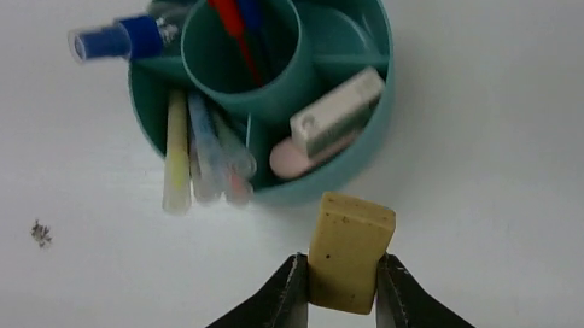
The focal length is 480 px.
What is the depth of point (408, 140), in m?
0.334
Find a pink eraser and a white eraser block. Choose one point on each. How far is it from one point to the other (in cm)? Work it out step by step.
Pink eraser: at (290, 163), depth ≈ 26.5 cm
White eraser block: at (340, 112), depth ≈ 25.0 cm
Difference across the image ≈ 3.8 cm
Depth difference = 26.5 − 25.0 = 1.5 cm
Distance = √(difference across the image² + depth difference²) = √(3.8² + 1.5²) = 4.1 cm
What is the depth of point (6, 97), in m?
0.382
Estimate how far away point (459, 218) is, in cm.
32.2
